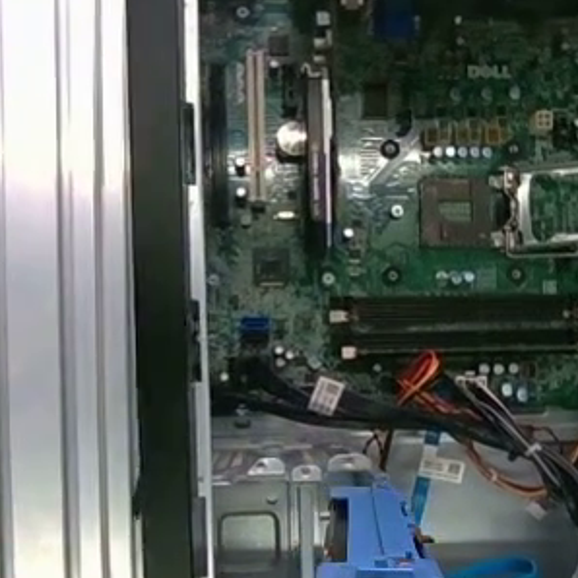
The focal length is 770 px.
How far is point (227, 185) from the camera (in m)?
0.44
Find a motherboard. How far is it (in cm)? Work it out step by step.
Pixel: (408, 183)
Edges: (390, 375), (413, 29)
Span in the image = √((413 − 390)² + (375 − 29)²) = 347 px
Physical span ≈ 20.6 cm
Depth = focal length × physical span / span in the image = 770 × 20.6 / 347 = 45.7 cm
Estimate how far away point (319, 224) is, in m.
0.39
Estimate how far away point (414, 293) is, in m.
0.46
